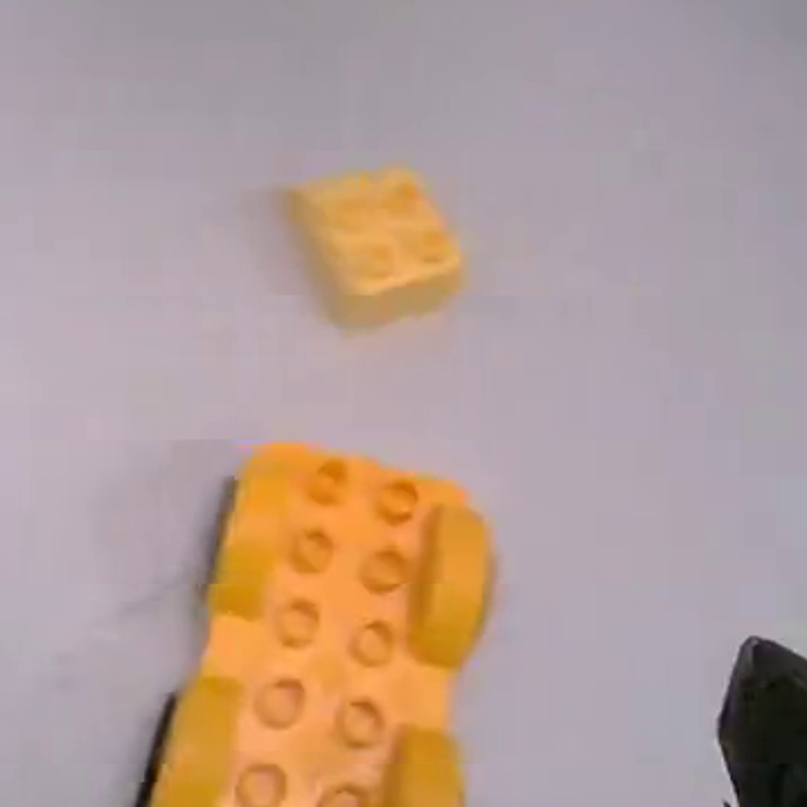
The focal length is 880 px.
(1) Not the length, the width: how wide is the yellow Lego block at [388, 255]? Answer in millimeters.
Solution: I'd estimate 37 mm.
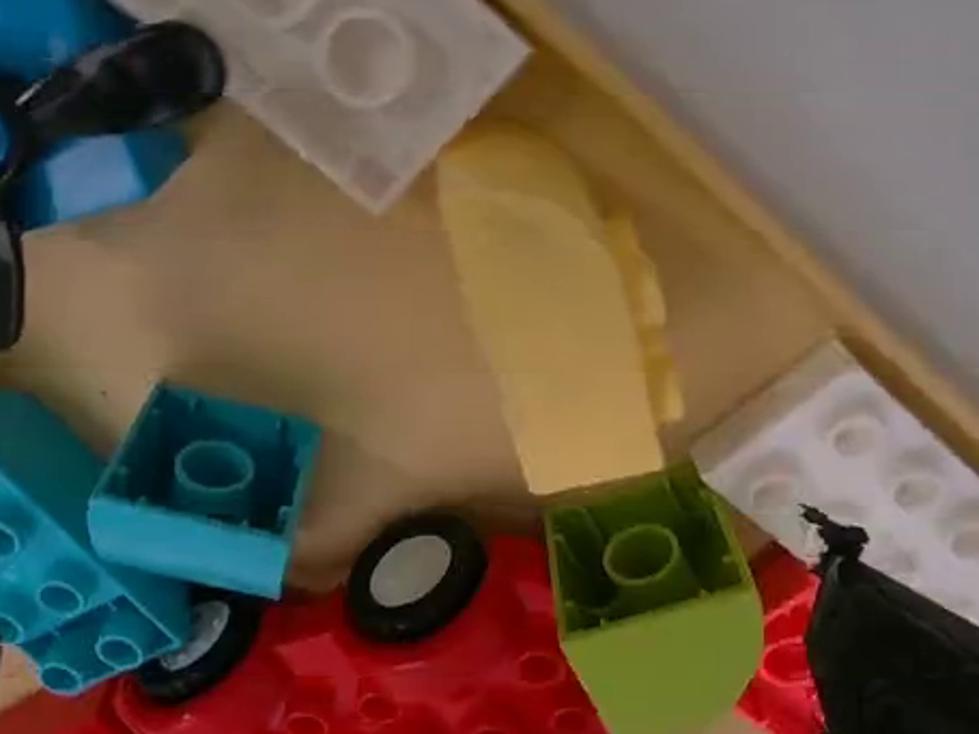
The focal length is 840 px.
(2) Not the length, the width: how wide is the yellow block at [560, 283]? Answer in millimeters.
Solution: I'd estimate 26 mm.
